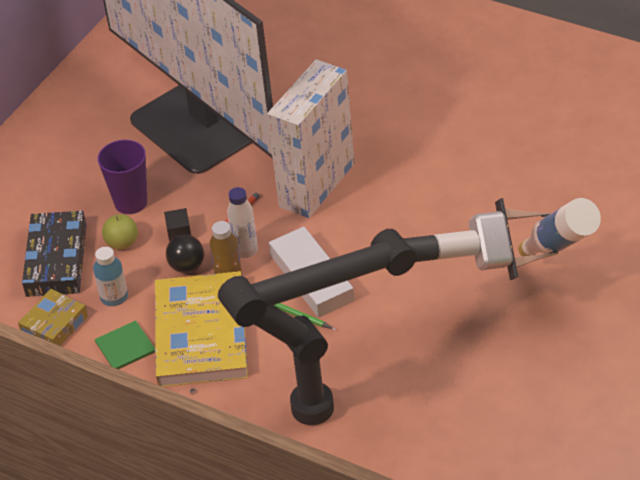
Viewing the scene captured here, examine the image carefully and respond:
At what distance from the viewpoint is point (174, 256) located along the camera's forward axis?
10.594 ft

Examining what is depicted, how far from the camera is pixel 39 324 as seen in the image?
3.173m

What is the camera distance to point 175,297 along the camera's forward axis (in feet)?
10.487

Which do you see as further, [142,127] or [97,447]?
[142,127]

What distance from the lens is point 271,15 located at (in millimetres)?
3742

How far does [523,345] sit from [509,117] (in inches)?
21.67

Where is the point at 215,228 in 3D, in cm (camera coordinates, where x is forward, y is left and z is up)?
(318.3, 17.4, 1.9)

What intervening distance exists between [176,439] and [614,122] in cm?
123.9

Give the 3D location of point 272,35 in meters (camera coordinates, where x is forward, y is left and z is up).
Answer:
(3.699, 0.092, 0.397)

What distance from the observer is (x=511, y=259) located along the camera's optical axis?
3033mm

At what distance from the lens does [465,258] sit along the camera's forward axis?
10.654 ft

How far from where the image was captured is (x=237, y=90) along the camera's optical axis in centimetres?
329.9

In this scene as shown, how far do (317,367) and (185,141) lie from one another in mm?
703

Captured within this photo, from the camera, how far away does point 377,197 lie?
3.366 metres

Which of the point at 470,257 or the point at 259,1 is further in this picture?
the point at 259,1

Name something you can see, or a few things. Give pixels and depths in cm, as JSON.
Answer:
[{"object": "block", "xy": [177, 223], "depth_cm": 330.2}, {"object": "monitor", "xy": [204, 75], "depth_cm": 337.5}]

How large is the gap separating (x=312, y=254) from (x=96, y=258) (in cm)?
36.4

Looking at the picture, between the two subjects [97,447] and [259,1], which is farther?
[259,1]
